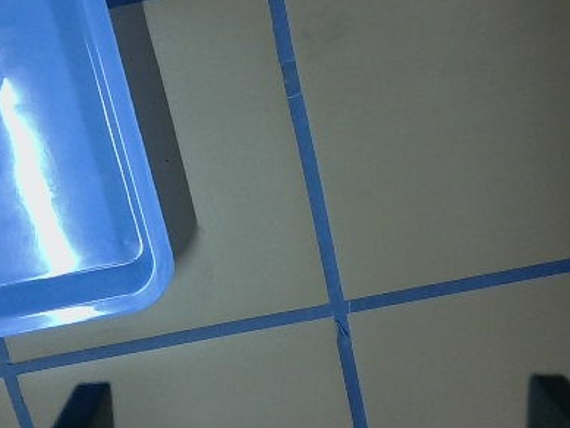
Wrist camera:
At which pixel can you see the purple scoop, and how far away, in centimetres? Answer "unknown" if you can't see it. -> unknown
Do you have the tray in sight? Return a boolean. -> True
